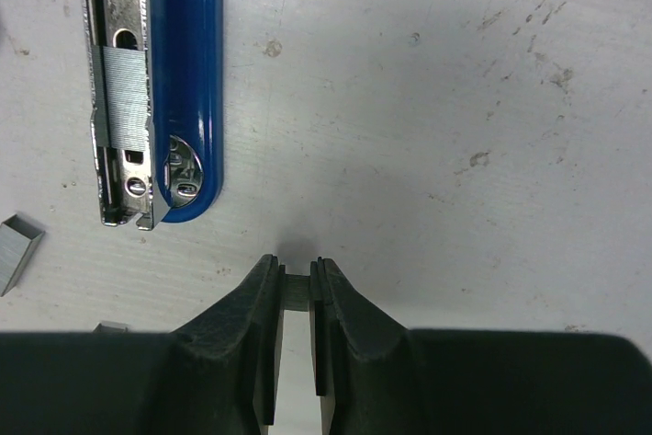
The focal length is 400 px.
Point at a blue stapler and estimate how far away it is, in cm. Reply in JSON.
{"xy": [151, 30], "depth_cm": 9.7}
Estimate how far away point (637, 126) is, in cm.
12.8
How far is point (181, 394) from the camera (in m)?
0.040
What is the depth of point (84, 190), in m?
0.150
